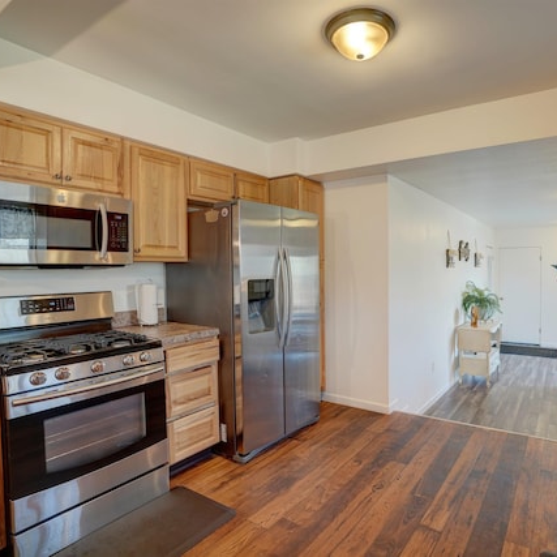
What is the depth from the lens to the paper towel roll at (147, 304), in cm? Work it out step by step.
Opposite edges: (146, 283), (148, 325)
True span parallel to the image plane ≈ 30.5 cm
Span in pixels = √((148 − 146)² + (325 − 283)²) = 42 px
Focal length ≈ 390 px
Depth = focal length × true span ÷ span in pixels = 390 × 30.5 ÷ 42 = 283.2 cm
